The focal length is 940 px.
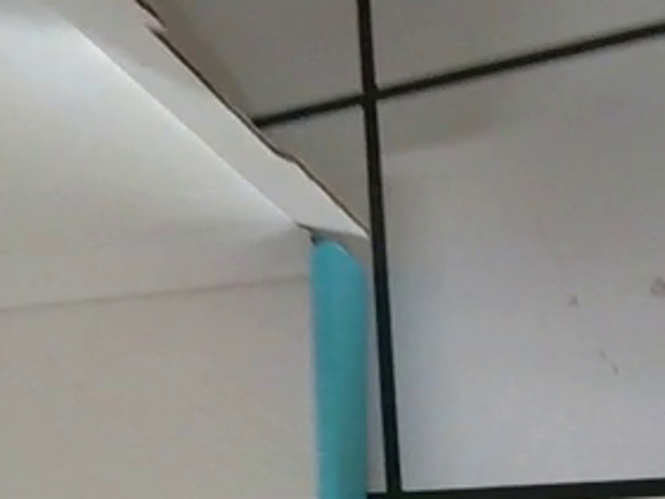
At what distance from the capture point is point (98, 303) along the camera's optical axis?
0.259 metres

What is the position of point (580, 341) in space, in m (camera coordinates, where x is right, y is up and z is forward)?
(0.054, -0.020, 0.205)

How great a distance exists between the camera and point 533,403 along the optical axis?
0.674 ft

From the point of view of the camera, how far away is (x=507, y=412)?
20.7cm

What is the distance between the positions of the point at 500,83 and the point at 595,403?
3.09 inches

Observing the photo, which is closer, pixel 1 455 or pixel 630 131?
pixel 630 131

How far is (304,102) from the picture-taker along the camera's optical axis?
0.812 ft

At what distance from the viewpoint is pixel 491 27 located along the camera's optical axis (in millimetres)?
231

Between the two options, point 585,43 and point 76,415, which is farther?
point 76,415

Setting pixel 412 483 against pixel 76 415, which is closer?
pixel 412 483

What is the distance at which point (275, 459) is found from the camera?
227 millimetres

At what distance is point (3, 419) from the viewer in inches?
10.37

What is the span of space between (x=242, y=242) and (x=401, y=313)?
41mm

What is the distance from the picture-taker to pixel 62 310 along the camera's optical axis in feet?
0.867

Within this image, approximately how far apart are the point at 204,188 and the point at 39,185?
37mm

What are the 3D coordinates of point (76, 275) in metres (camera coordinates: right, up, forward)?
(-0.067, -0.007, 0.242)

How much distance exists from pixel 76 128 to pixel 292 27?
93 millimetres

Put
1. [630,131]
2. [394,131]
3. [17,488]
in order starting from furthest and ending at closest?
1. [17,488]
2. [394,131]
3. [630,131]

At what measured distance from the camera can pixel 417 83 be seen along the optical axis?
0.236m

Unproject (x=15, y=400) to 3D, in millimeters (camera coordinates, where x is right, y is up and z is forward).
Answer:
(-91, -44, 263)

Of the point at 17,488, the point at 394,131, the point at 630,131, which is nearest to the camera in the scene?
the point at 630,131
